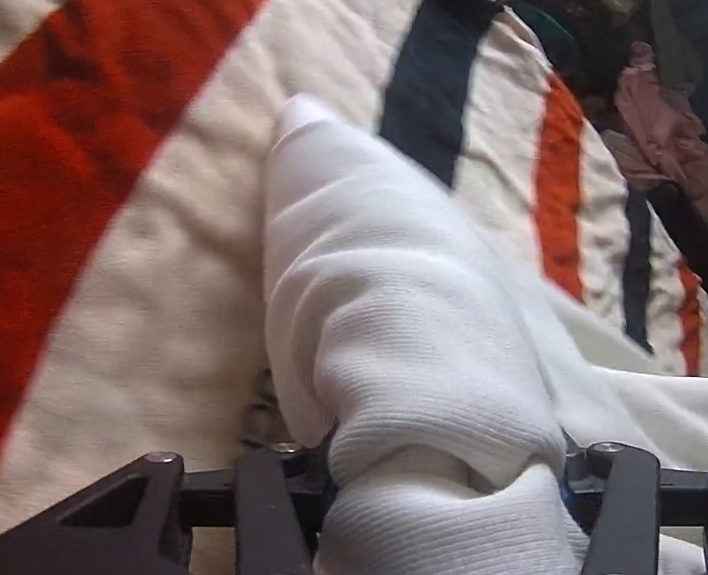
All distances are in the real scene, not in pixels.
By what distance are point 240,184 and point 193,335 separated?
0.279ft

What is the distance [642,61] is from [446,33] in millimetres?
1117

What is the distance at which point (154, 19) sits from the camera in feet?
0.91

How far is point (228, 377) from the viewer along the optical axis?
246mm

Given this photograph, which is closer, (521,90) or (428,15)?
(428,15)

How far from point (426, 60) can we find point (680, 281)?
0.62 metres

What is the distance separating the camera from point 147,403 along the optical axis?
0.708 feet

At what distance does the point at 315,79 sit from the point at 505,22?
1.356 ft

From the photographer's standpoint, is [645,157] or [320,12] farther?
[645,157]

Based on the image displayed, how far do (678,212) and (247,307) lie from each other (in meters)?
1.41

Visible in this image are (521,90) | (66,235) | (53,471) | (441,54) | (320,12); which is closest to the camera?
(53,471)

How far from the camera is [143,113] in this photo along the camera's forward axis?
0.26 meters

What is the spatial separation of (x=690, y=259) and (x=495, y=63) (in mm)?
1087

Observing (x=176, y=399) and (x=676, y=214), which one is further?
(x=676, y=214)

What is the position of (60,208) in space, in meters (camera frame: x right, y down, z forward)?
(-0.120, -0.031, 0.211)

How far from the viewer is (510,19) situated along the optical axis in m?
0.67

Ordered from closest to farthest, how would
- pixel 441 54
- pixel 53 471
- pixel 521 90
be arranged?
1. pixel 53 471
2. pixel 441 54
3. pixel 521 90

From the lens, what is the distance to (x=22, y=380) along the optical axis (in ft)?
0.60

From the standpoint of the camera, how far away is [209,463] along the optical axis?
0.22 m

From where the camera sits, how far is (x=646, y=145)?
1.41 metres

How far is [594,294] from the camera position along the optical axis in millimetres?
605

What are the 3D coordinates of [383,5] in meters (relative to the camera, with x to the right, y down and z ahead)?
(0.021, -0.270, 0.508)

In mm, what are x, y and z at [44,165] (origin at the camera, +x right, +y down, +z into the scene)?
(-129, -48, 210)
